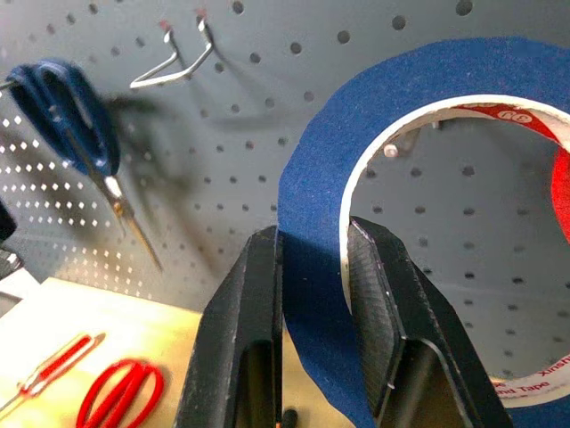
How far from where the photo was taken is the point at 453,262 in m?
0.235

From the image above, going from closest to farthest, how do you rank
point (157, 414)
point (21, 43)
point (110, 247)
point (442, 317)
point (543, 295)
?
point (442, 317), point (543, 295), point (21, 43), point (157, 414), point (110, 247)

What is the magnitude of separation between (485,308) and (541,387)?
166 millimetres

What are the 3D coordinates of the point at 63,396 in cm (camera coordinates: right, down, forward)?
(-24.2, 20.4, 38.6)

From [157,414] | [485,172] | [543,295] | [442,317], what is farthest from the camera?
[157,414]

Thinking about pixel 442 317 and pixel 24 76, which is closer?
pixel 442 317

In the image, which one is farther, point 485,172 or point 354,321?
point 485,172

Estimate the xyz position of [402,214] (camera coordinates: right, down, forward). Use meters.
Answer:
(0.081, 0.000, 0.229)

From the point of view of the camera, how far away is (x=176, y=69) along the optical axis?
227 mm

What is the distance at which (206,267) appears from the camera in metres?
0.366

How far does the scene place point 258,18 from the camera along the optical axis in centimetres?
18.8

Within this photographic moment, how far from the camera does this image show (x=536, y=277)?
21.6cm

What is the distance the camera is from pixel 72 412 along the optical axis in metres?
0.365

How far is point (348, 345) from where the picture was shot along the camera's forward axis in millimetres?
88

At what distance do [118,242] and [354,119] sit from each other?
0.378m

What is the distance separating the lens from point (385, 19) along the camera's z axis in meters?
0.167

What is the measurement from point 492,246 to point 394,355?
19.3 cm

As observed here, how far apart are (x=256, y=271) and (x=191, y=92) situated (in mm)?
196

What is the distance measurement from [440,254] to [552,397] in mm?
147

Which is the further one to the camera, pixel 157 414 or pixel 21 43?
pixel 157 414

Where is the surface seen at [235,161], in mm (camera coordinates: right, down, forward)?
(-33, -39, 260)

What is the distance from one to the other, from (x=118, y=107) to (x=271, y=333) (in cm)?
26.4

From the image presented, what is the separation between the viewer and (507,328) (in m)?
0.250
